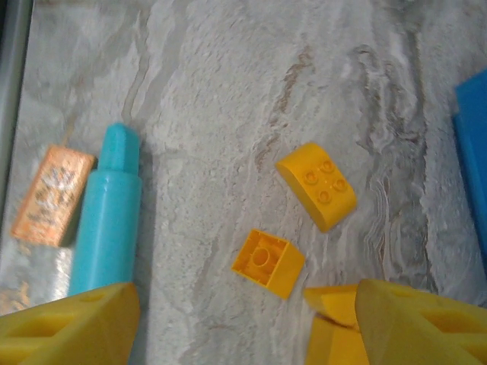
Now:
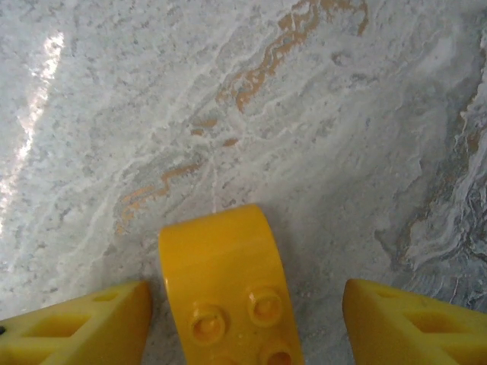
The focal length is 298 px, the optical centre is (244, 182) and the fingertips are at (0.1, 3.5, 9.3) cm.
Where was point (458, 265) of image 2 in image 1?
[398, 145]
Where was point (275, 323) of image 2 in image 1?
[332, 170]
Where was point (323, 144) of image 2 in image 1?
[318, 115]
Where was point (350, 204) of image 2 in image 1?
[340, 134]
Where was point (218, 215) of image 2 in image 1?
[296, 150]
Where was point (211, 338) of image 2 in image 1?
[313, 181]
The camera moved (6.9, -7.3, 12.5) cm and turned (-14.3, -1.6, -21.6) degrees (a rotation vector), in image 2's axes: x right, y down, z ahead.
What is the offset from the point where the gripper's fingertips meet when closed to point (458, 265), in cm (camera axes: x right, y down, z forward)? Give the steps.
In image 1: (398, 145)
Lens distortion: small
With the camera's turn undone = (398, 145) rotated by (14.3, 1.6, 21.6) degrees = (432, 132)
Disparity in y = 132 − 265 = -133 px
Pixels from centre = 132 − 182 = -50 px
Depth = (focal length × move down − pixels from centre × move ahead) / disparity = (298 × (-7.3) − (-50) × 12.5) / (-133) = (-2175.4 − (-625)) / (-133) = -1550.4 / (-133) = 11.7 cm
Right of the camera = (x − centre x) × depth / focal length = (458 − 244) × 11.7 / 298 = 8.4 cm
Down from the camera = (y − centre y) × depth / focal length = (265 − 182) × 11.7 / 298 = 3.3 cm
From the fingertips = (right, down, depth) − fingertips = (8.4, 3.3, 11.7) − (0.1, 3.5, 9.3) = (8.3, -0.2, 2.4) cm
Between the fingers? no
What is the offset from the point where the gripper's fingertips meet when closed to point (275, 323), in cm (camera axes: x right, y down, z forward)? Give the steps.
In image 1: (332, 170)
Lens distortion: small
With the camera's turn undone = (332, 170) rotated by (14.3, 1.6, 21.6) degrees = (356, 131)
Disparity in y = 131 − 323 = -192 px
Pixels from centre = 131 − 182 = -51 px
Depth = (focal length × move down − pixels from centre × move ahead) / disparity = (298 × (-7.3) − (-51) × 12.5) / (-192) = (-2175.4 − (-637.5)) / (-192) = -1537.9 / (-192) = 8.0 cm
Right of the camera = (x − centre x) × depth / focal length = (275 − 244) × 8.0 / 298 = 0.8 cm
Down from the camera = (y − centre y) × depth / focal length = (323 − 182) × 8.0 / 298 = 3.8 cm
From the fingertips = (right, down, depth) − fingertips = (0.8, 3.8, 8.0) − (0.1, 3.5, 9.3) = (0.7, 0.3, -1.3) cm
Between the fingers? yes
